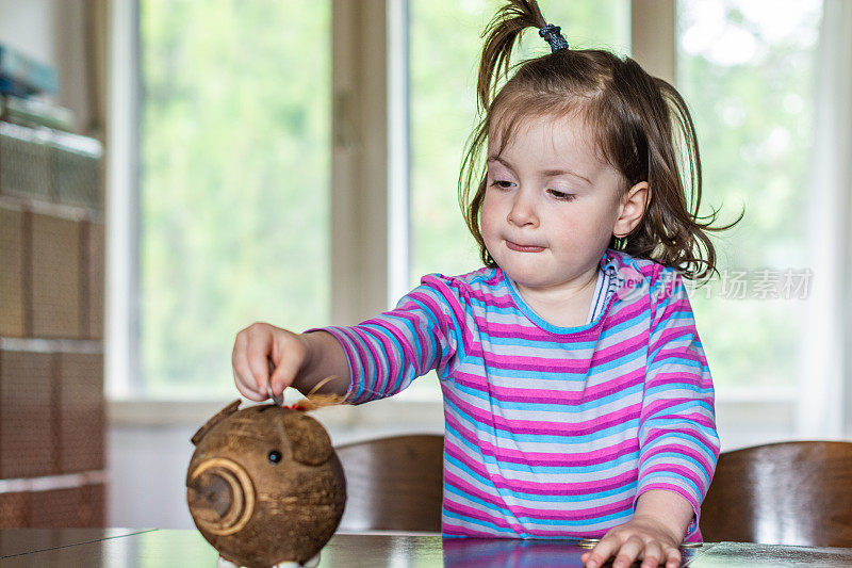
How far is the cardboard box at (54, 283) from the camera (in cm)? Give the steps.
Edges: (57, 217), (56, 337)
Physical size ≈ 29.2 cm
Apparent size = sqrt((57 - 56)^2 + (337 - 217)^2) = 120 px
Focal length ≈ 990 px
Depth = focal length * physical size / apparent size = 990 * 29.2 / 120 = 240.9 cm
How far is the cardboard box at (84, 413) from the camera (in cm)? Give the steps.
Edges: (82, 354), (80, 472)
Physical size ≈ 30.1 cm
Apparent size = sqrt((82 - 80)^2 + (472 - 354)^2) = 118 px
Depth = focal length * physical size / apparent size = 990 * 30.1 / 118 = 252.5 cm
